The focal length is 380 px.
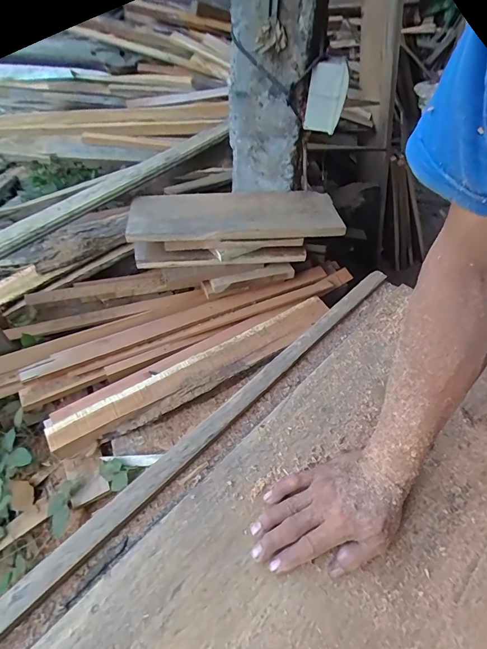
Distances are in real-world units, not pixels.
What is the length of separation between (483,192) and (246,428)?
0.38m

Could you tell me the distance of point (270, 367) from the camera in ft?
1.84

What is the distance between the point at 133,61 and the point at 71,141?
335 mm

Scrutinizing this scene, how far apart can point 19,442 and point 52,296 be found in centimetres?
32.7

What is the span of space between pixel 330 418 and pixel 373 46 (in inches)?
50.27

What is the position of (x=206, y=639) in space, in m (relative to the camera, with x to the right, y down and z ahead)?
(-0.036, 0.301, 0.365)

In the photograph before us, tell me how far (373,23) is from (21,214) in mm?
1193

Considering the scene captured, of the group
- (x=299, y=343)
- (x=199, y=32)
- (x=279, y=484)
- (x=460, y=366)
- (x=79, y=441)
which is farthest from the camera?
(x=199, y=32)

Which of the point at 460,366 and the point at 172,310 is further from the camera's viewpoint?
the point at 172,310

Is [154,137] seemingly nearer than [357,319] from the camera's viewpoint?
No

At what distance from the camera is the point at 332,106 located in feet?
2.53

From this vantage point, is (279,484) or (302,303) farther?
(302,303)

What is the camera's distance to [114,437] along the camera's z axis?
74.6 centimetres

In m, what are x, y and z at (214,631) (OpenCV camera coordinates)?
(-0.028, 0.297, 0.369)

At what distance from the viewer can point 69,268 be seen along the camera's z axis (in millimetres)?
934

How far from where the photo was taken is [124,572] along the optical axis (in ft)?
1.31

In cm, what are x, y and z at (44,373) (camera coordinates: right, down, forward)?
(-40.8, 10.0, 78.2)

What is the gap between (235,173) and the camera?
93.8 cm

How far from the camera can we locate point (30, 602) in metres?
0.39

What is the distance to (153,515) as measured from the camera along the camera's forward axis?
0.45m

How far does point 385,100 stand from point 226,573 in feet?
4.63

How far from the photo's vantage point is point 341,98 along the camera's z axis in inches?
30.10

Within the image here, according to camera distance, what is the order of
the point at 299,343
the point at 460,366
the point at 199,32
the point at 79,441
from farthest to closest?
1. the point at 199,32
2. the point at 79,441
3. the point at 299,343
4. the point at 460,366
